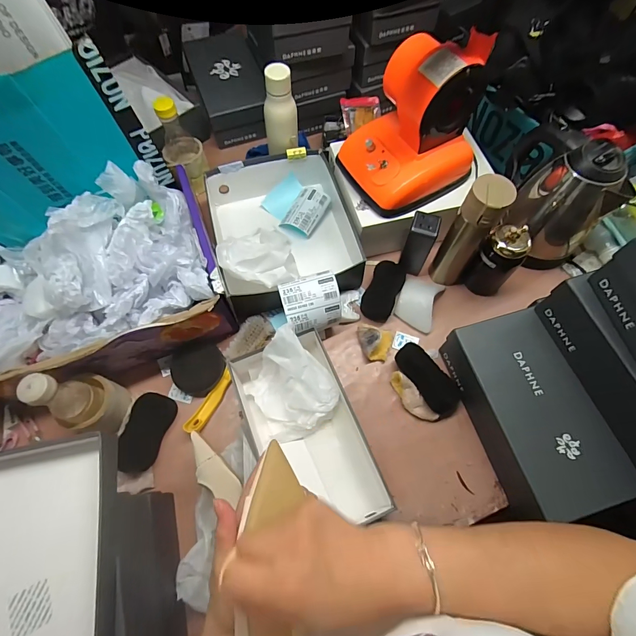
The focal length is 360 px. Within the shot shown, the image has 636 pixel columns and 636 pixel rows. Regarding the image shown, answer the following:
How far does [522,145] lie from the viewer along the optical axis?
65.2cm

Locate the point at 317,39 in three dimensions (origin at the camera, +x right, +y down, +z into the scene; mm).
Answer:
(-2, -549, 704)

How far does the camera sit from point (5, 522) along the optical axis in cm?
39.7

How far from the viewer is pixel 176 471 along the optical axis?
600 mm

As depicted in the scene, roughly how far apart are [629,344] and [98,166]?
833 mm

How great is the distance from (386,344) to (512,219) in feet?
1.189

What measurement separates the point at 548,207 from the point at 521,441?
42.0 cm

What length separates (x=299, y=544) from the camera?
0.244 m

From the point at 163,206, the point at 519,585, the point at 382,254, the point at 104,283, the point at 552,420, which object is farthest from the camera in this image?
the point at 382,254

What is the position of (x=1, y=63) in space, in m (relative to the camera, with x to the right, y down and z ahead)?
(-0.391, -0.315, 0.441)

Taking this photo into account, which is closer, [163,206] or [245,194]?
[163,206]

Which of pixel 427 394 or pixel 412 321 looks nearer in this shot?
pixel 427 394

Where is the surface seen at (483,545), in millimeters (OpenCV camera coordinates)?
(125, 171, 268)

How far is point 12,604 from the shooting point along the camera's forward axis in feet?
1.202

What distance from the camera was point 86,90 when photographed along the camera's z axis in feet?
1.654

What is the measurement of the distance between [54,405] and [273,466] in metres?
0.401

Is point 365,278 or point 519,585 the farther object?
point 365,278

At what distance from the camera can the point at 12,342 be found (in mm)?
550

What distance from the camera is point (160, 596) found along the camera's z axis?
0.444 m

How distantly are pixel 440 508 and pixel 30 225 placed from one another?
34.10 inches

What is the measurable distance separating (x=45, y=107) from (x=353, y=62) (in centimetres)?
60.5

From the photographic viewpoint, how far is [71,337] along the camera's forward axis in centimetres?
55.2

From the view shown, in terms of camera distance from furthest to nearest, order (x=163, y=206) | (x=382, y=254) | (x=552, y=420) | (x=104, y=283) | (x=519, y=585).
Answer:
(x=382, y=254)
(x=163, y=206)
(x=104, y=283)
(x=552, y=420)
(x=519, y=585)
